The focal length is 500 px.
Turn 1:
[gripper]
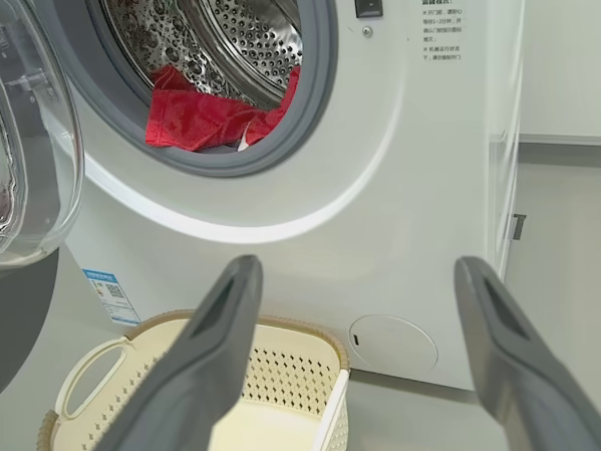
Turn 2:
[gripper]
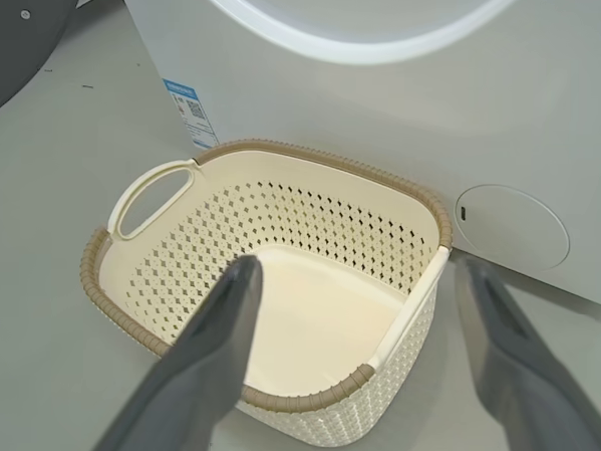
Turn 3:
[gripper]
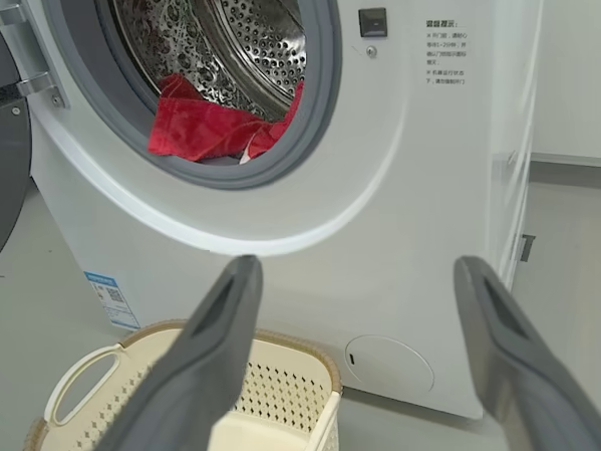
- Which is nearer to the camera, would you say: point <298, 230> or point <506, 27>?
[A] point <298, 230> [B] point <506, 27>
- [B] point <506, 27>
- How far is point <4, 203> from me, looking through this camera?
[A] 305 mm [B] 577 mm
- [B] 577 mm
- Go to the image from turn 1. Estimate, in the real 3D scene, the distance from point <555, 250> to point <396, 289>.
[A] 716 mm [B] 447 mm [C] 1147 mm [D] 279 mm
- [B] 447 mm
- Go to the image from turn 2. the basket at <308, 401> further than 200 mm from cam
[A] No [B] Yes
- [B] Yes
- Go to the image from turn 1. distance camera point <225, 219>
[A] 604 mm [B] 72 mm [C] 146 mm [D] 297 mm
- [A] 604 mm
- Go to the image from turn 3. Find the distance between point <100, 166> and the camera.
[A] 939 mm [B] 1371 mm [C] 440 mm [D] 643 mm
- [D] 643 mm
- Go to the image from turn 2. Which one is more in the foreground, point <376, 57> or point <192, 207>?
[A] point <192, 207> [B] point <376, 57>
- [B] point <376, 57>
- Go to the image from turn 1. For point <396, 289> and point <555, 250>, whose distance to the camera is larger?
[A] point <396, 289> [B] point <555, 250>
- [B] point <555, 250>
